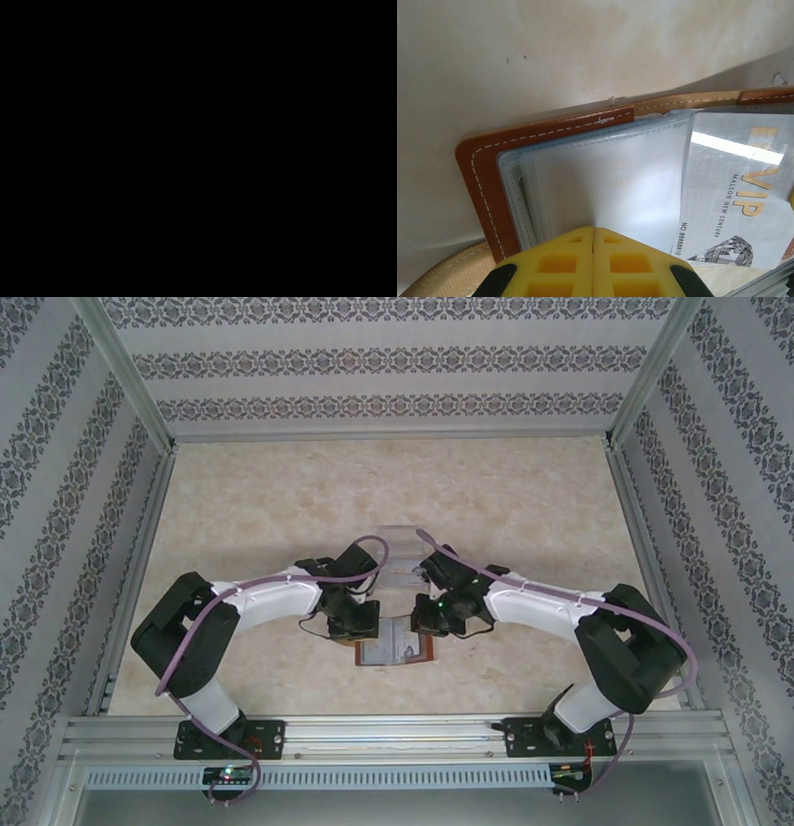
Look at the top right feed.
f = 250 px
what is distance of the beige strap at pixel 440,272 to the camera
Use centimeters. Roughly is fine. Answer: 8cm.
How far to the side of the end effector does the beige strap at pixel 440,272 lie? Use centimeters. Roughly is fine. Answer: I'd say 5cm left.
